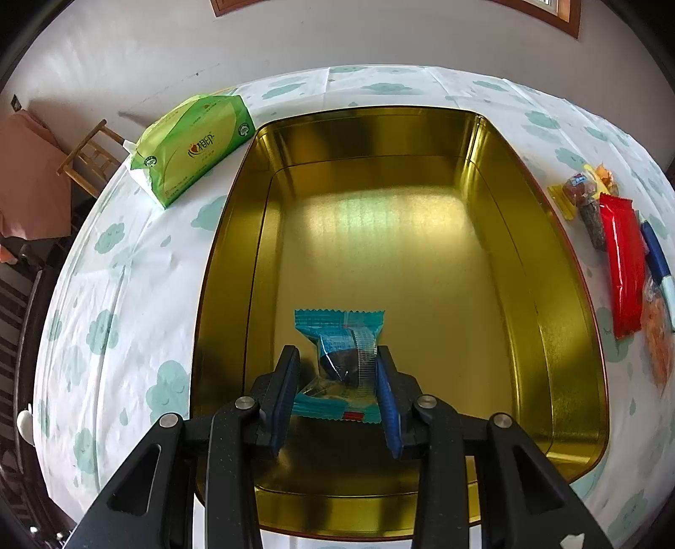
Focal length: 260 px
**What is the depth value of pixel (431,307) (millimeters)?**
137 mm

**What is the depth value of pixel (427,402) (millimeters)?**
74 mm

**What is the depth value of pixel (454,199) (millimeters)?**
169 mm

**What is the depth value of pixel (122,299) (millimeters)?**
172 mm

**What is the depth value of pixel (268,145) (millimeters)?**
167 mm

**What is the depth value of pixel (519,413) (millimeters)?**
103 mm

